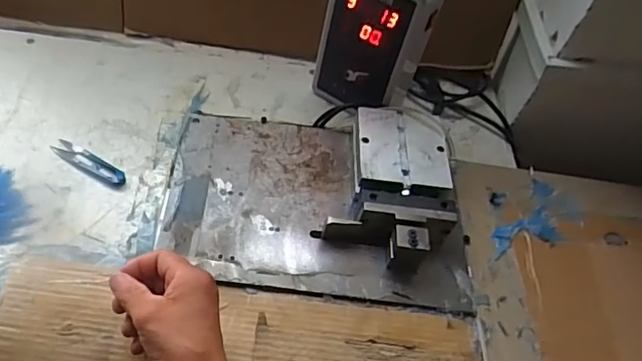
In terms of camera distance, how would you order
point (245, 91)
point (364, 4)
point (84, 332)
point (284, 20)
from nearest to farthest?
point (84, 332) < point (364, 4) < point (245, 91) < point (284, 20)

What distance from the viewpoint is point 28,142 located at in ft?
1.886

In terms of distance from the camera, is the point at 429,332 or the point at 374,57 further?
the point at 374,57

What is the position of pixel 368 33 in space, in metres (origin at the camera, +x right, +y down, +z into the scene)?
(0.049, -0.163, 0.611)

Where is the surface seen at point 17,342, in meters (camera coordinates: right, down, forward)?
(-0.271, 0.144, 0.420)

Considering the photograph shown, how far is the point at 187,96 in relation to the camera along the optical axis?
66.8 centimetres

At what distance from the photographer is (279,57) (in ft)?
2.530

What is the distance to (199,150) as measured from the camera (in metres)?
0.598

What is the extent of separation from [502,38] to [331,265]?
422 mm

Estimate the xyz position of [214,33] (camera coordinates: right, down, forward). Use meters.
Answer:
(-0.161, -0.216, 0.772)

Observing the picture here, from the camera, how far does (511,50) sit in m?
0.761

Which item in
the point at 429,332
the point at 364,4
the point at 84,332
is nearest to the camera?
the point at 84,332

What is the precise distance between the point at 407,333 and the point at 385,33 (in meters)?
0.321

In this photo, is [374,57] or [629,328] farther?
[374,57]

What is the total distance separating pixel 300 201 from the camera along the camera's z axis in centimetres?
57.3

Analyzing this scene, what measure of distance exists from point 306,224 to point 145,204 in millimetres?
176

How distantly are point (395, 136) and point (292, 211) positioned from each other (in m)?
0.146

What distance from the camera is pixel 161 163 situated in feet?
1.931

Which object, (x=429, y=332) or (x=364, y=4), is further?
(x=364, y=4)

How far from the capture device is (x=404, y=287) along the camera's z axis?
0.524m

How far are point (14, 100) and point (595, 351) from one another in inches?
28.19

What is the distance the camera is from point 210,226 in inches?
20.85

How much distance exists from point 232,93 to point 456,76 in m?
0.314
